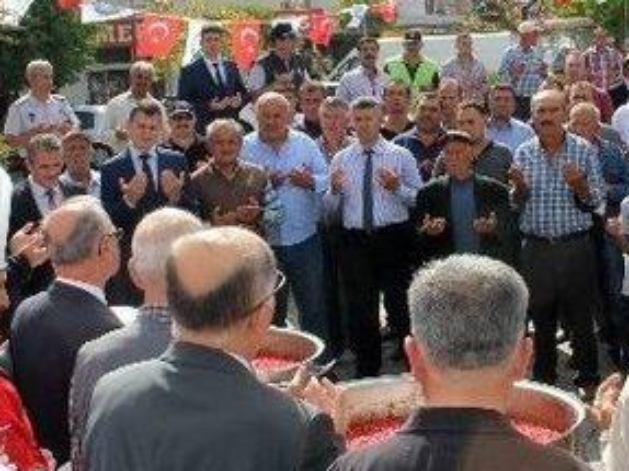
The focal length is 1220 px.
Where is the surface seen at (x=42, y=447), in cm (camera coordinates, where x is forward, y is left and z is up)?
(410, 88, -69)

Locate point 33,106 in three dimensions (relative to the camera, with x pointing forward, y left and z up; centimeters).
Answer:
(1108, 249, 116)

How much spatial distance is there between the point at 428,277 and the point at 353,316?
632 centimetres

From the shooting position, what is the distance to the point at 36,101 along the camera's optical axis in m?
11.1

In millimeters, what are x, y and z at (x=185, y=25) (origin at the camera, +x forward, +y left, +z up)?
(17182, 1807, 2953)

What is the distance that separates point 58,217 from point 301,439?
68.6 inches

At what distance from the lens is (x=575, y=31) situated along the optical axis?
3610cm

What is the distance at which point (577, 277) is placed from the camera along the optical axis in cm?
759

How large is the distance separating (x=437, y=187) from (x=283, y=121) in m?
1.24

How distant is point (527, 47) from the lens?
12.9 m

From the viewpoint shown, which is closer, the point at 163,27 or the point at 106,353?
the point at 106,353

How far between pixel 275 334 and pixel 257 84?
748cm

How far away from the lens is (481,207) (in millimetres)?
7850

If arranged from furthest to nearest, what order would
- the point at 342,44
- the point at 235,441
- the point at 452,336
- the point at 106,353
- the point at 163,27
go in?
the point at 342,44, the point at 163,27, the point at 106,353, the point at 235,441, the point at 452,336

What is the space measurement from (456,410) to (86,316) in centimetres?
215

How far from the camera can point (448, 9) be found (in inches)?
2364

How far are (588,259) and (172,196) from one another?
8.94 ft

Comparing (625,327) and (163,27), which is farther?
(163,27)

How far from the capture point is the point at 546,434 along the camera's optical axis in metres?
3.81

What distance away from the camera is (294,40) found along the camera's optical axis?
39.9ft

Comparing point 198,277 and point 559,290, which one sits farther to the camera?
point 559,290

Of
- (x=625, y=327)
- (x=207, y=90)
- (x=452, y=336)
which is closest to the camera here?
(x=452, y=336)

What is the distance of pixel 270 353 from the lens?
4.83m
